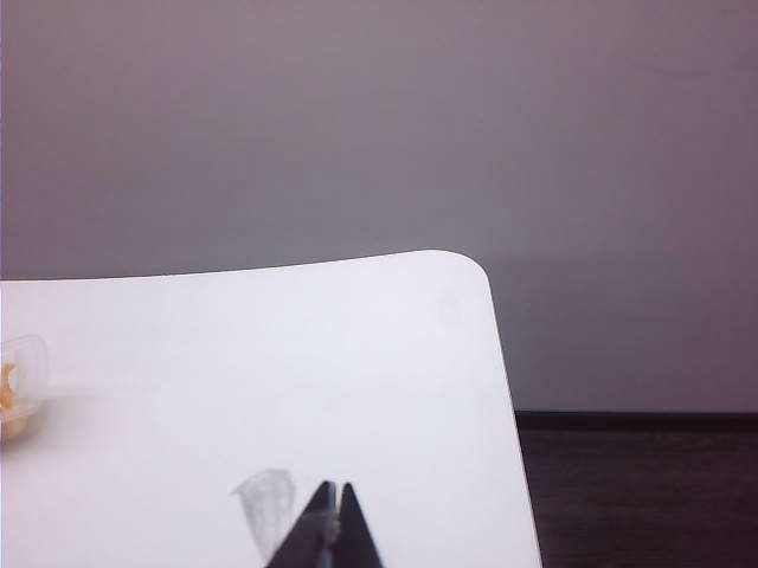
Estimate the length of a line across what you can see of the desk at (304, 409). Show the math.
Actual size ≈ 32.5 cm
Endpoints: (12, 409), (513, 409)
Apparent size = 513 − 12 = 501 px
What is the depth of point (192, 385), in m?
0.386
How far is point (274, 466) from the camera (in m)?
0.328
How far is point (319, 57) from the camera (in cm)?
68.6
